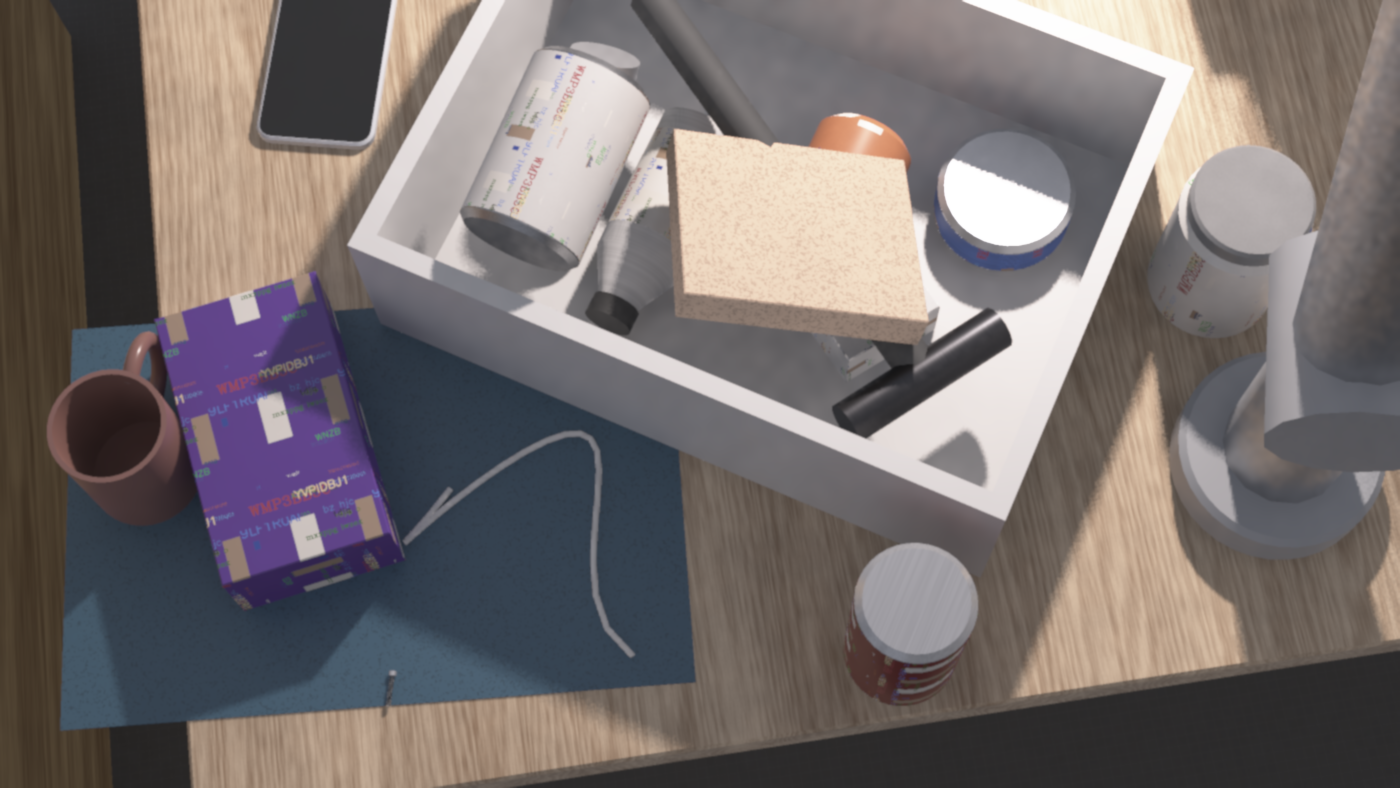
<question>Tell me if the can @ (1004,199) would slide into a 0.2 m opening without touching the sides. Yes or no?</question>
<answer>yes</answer>
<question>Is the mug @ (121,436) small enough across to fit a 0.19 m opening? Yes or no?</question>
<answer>yes</answer>
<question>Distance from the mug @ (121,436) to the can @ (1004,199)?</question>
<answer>0.56 m</answer>
